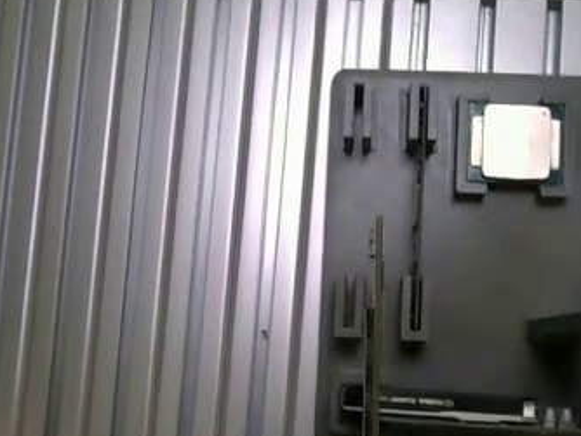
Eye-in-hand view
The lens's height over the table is 397 millimeters.
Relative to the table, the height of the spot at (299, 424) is 0 millimeters.
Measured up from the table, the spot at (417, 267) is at 20 millimeters.
